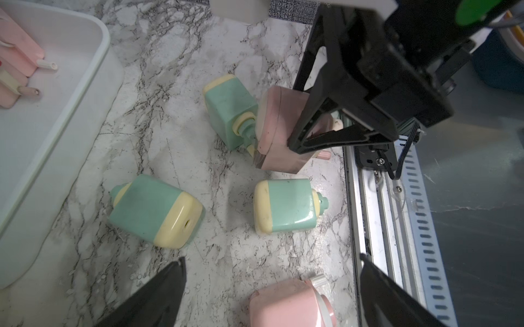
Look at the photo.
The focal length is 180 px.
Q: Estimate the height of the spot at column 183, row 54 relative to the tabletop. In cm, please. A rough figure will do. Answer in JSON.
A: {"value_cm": 0}
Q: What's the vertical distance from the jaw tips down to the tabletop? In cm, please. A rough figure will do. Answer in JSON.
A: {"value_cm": 16}
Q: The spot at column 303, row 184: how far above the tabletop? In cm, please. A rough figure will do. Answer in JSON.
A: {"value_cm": 8}
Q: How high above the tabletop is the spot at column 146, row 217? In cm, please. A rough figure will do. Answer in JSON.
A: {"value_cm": 8}
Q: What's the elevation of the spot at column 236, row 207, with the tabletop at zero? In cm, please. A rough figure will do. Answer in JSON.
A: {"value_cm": 0}
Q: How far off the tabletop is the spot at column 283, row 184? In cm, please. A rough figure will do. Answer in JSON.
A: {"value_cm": 8}
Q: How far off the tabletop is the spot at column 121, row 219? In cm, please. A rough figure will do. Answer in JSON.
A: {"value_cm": 8}
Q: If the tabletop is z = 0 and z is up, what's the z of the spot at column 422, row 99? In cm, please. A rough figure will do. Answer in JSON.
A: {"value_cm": 21}
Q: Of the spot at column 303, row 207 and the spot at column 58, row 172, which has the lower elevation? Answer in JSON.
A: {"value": "spot at column 58, row 172"}
